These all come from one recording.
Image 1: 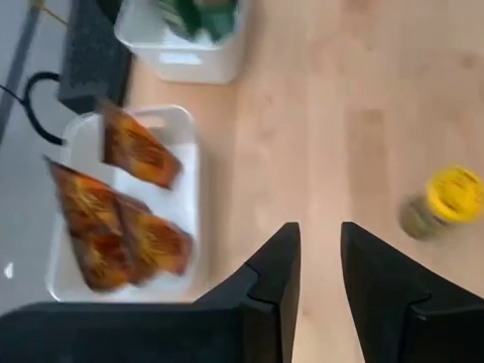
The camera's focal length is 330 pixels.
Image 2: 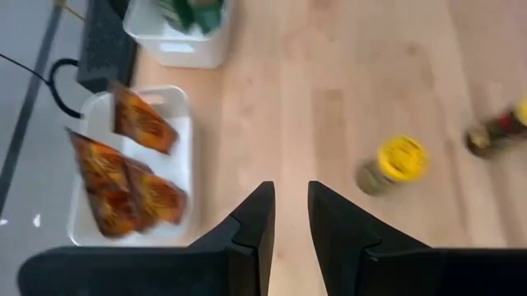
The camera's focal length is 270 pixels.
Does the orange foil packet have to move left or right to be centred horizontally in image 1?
right
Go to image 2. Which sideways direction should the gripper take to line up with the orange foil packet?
left
